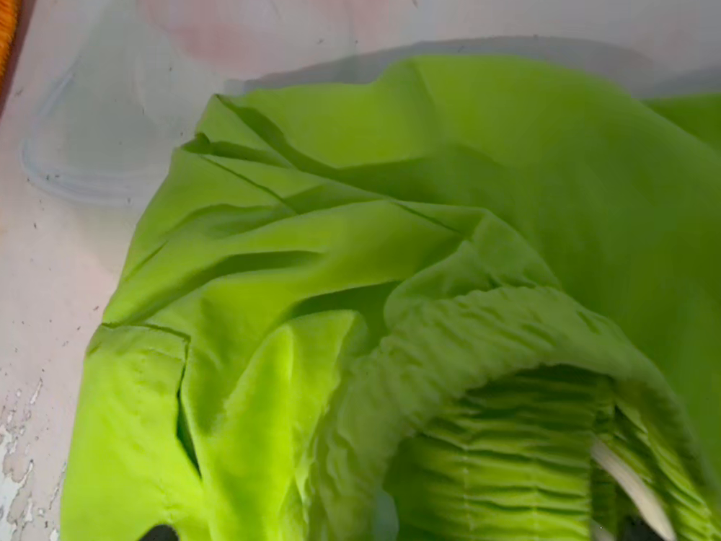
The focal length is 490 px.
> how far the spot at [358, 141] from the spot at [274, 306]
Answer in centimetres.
Around 7.3 cm
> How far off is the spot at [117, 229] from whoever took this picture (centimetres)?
Around 28.5 cm
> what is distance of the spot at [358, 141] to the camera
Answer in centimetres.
Around 19.7 cm
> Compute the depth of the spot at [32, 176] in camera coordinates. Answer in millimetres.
Around 319 mm
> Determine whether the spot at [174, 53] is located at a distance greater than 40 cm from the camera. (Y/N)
N
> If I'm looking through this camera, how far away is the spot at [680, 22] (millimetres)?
Around 171 mm
